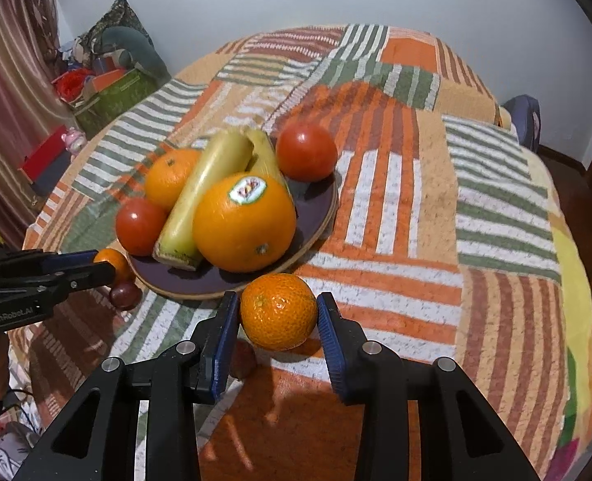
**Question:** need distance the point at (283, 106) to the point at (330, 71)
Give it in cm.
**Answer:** 15.2cm

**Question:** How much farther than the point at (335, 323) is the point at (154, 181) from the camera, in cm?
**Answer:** 9.4cm

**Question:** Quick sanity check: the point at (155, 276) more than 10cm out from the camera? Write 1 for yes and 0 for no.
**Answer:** 1

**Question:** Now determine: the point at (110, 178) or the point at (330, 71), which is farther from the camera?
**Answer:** the point at (330, 71)

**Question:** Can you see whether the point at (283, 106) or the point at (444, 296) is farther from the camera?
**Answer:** the point at (283, 106)

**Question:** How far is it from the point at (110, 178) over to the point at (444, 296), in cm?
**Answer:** 43.9cm

